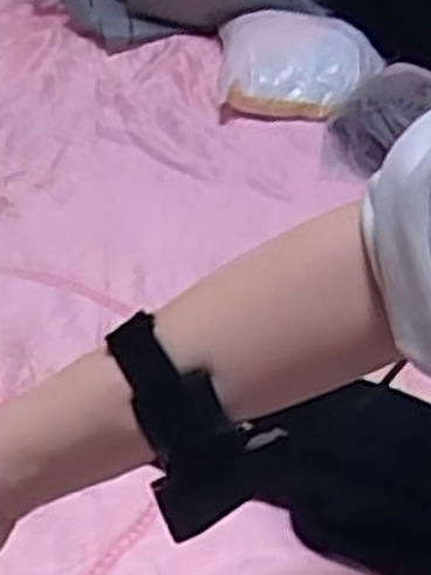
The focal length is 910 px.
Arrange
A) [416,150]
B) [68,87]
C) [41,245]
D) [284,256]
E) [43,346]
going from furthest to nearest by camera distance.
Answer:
[68,87] → [41,245] → [43,346] → [284,256] → [416,150]

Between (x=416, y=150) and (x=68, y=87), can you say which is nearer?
(x=416, y=150)

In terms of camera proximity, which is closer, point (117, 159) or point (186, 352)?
point (186, 352)

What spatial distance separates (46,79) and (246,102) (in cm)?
28.0

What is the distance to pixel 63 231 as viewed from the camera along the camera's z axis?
0.910 m

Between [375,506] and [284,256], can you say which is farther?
[375,506]

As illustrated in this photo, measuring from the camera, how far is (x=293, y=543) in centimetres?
60.2

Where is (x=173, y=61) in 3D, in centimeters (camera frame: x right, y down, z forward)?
(-5.3, -29.9, 123.0)

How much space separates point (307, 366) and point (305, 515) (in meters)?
0.238

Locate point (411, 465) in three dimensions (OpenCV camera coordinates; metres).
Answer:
(0.135, 0.122, 0.611)

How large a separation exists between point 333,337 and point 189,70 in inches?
35.31

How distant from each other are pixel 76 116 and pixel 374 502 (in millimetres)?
674

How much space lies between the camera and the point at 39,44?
50.12 inches

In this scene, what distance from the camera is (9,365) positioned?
2.482 ft

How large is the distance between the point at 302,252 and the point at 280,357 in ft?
0.152

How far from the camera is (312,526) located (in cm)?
59.7

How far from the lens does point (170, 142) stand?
1069mm

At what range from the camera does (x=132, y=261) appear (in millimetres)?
876

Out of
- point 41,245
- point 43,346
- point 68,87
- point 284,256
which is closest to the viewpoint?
point 284,256

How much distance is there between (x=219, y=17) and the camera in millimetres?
1283

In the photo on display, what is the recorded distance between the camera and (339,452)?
0.608 m

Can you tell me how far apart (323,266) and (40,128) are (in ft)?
2.513

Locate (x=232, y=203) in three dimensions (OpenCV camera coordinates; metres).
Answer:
(0.019, -0.087, 0.953)
